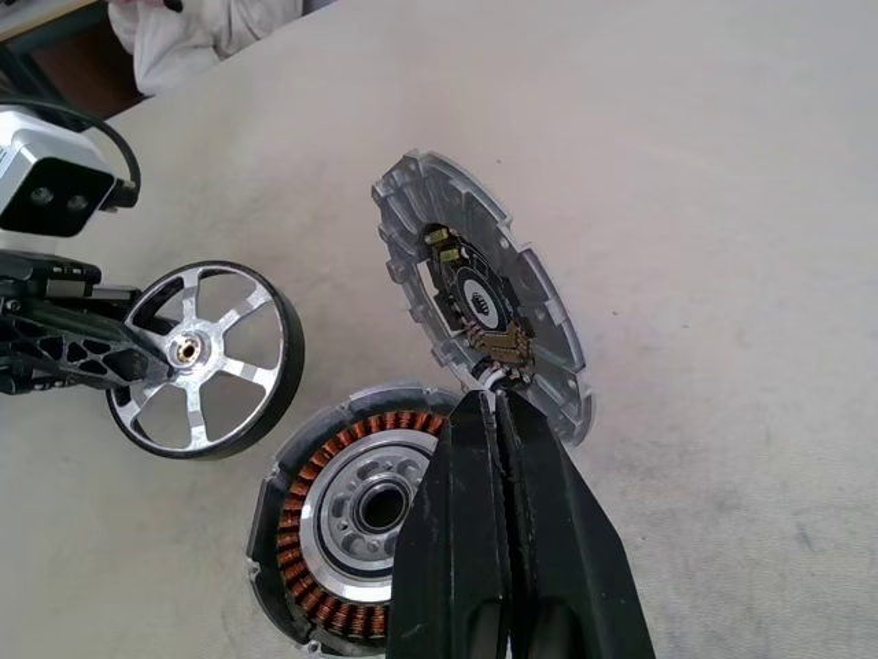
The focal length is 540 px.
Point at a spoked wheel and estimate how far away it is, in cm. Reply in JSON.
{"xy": [194, 342], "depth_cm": 20.3}
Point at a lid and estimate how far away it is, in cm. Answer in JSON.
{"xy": [486, 302], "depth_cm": 13.1}
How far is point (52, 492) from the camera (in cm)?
21.9
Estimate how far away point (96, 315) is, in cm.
19.6
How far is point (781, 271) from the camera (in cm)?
20.6
